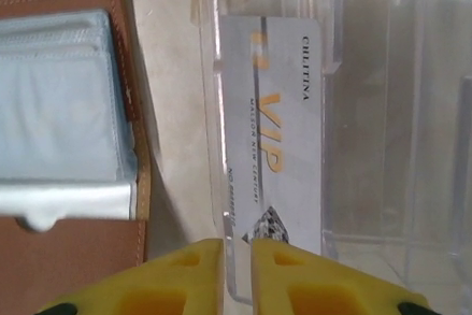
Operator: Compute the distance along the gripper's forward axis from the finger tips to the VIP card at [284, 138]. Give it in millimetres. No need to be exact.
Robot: 43
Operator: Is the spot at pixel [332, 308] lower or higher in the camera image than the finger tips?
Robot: lower
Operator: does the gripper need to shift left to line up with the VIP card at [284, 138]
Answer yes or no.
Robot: no
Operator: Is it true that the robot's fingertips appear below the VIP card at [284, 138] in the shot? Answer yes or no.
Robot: yes
